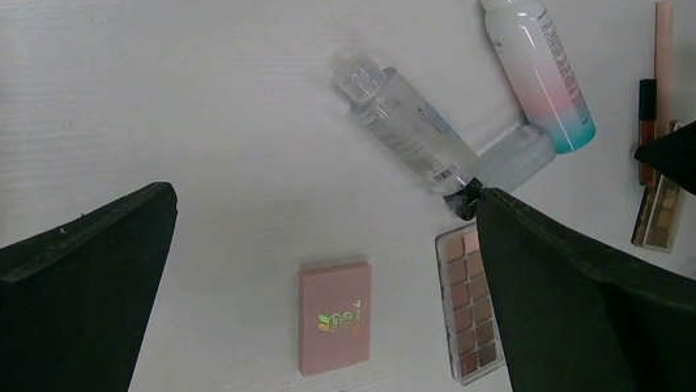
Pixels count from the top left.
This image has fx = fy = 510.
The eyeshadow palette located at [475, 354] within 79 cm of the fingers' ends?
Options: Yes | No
Yes

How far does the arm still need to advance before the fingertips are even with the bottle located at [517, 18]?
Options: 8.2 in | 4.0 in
8.2 in

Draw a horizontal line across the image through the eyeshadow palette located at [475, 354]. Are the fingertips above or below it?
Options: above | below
above

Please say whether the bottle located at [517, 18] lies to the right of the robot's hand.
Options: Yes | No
Yes

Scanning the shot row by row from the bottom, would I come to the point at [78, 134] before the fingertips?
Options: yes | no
no

